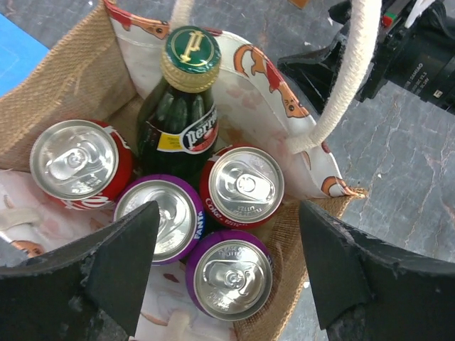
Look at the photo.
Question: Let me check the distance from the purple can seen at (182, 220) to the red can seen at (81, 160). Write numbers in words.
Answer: eight centimetres

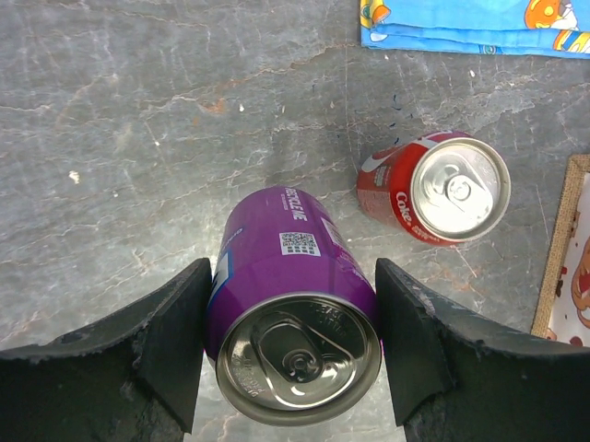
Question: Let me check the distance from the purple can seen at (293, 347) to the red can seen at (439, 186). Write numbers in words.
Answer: twelve centimetres

